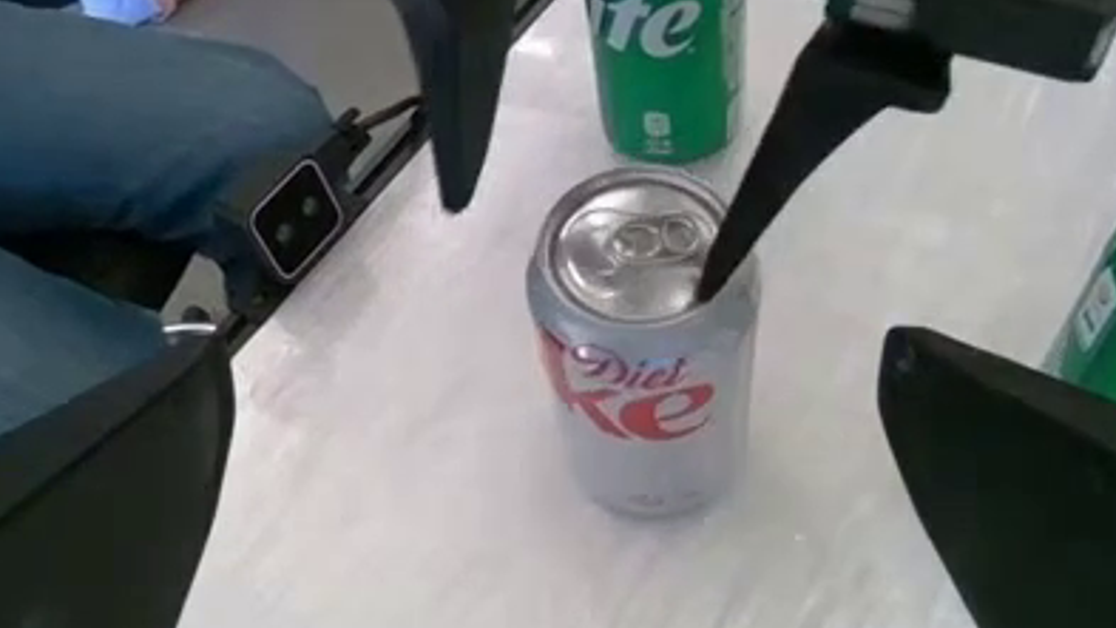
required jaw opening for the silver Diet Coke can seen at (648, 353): 2.4 inches
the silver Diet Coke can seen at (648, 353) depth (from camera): 9.5 inches
